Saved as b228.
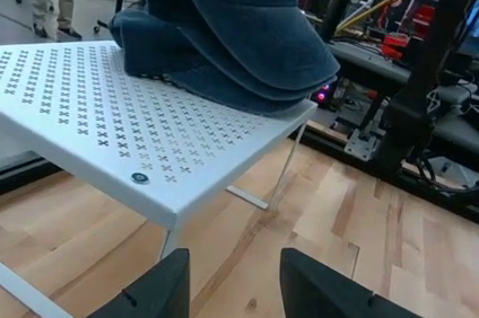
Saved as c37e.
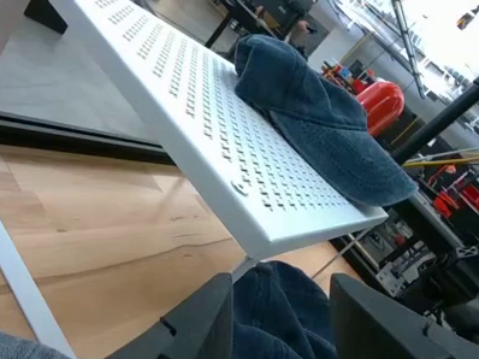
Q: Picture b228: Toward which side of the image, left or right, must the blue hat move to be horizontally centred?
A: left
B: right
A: B
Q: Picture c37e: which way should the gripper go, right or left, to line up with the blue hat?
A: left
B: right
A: B
